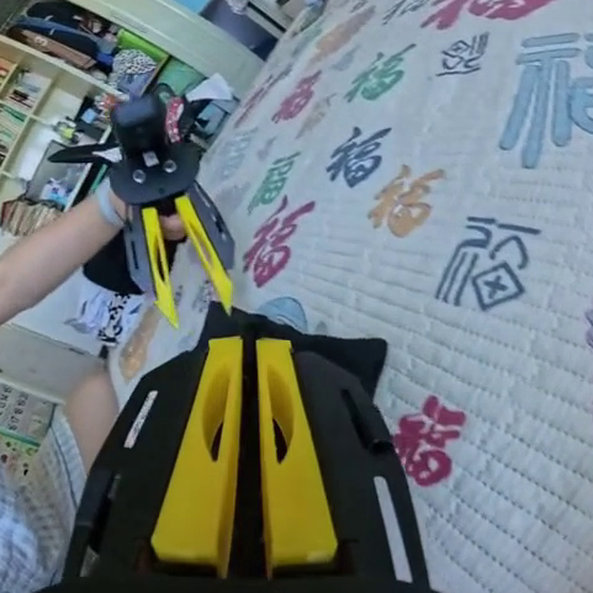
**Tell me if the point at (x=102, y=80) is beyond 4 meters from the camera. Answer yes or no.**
no

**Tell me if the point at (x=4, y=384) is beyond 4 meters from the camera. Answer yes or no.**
no

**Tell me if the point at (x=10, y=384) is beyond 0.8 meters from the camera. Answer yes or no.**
yes

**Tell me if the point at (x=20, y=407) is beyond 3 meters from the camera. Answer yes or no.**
no

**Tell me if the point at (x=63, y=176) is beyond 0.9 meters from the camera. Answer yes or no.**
yes

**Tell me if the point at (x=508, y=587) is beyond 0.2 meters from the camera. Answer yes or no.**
no

